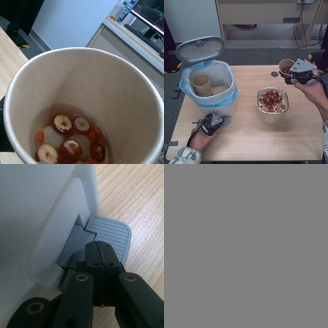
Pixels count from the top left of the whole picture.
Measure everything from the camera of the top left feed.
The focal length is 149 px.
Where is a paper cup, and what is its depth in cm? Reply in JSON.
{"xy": [84, 110], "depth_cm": 13.6}
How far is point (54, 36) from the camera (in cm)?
172.2
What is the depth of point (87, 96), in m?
0.126
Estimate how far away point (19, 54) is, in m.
0.539
